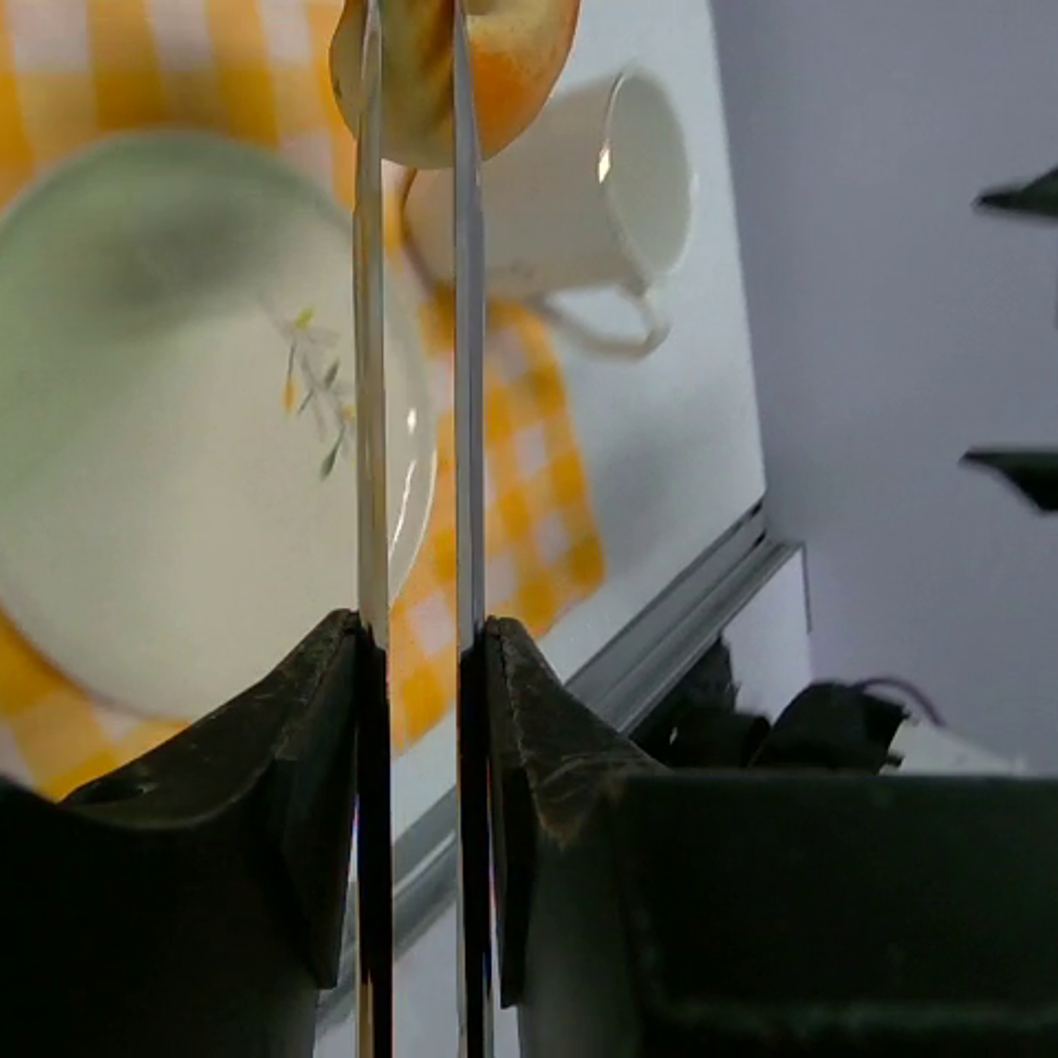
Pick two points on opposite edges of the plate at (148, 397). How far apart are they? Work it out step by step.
Actual size ≈ 19.6 cm
Opposite edges: (141, 135), (150, 715)
Size in the image = √((150 - 141)² + (715 - 135)²) = 580 px
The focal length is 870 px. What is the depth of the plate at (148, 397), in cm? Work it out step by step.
Depth = focal length · actual size / size in the image = 870 · 19.6 / 580 = 29.4 cm
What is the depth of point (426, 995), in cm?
43.2
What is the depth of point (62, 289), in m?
0.273
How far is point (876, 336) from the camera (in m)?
0.718
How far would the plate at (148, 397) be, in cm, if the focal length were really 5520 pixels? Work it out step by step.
Depth = focal length · actual size / size in the image = 5520 · 19.6 / 580 = 186.5 cm
